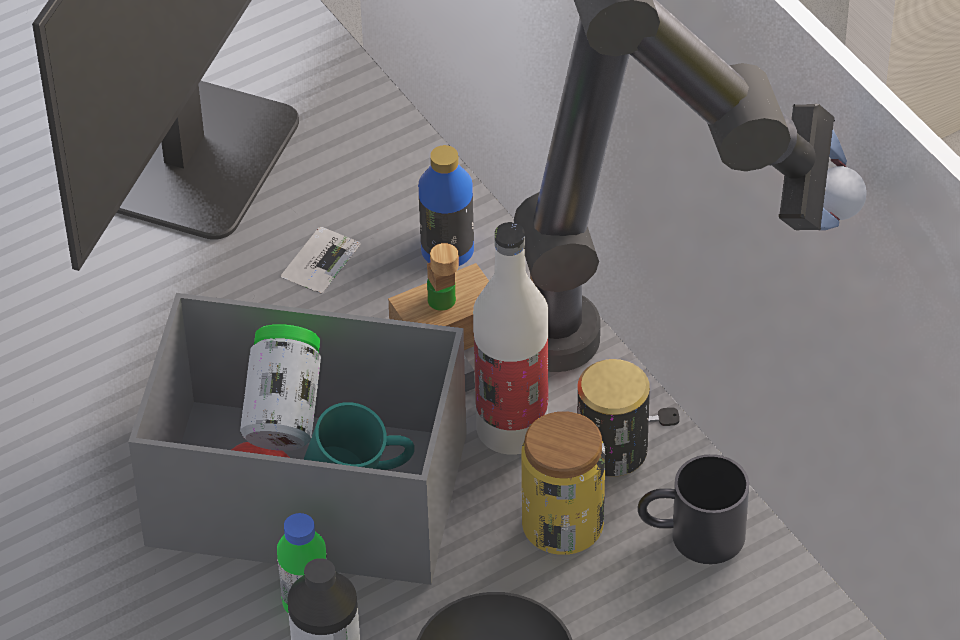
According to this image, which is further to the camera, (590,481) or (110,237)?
(110,237)

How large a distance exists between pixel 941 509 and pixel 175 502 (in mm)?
909

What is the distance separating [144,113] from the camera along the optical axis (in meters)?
3.519

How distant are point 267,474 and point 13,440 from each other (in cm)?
36.1

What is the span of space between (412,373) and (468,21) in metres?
0.991

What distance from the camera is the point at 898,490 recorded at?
3754 millimetres

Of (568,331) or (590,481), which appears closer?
(590,481)

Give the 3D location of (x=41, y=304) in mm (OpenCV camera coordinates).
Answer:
(-480, -17, 3586)

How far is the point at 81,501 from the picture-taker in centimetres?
340.5

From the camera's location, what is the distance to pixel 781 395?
12.861 ft

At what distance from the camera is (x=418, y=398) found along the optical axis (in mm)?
3415

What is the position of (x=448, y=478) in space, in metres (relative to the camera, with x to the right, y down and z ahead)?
(-0.032, 0.162, 3.356)

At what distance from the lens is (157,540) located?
3353mm

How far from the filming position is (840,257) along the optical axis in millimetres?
3632

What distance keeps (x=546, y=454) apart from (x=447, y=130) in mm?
1308

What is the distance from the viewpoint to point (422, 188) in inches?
139.47

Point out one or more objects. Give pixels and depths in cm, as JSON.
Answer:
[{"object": "jar", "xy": [563, 483], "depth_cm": 325.5}, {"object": "mug", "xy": [705, 509], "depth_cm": 337.9}]

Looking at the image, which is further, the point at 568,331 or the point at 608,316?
the point at 608,316
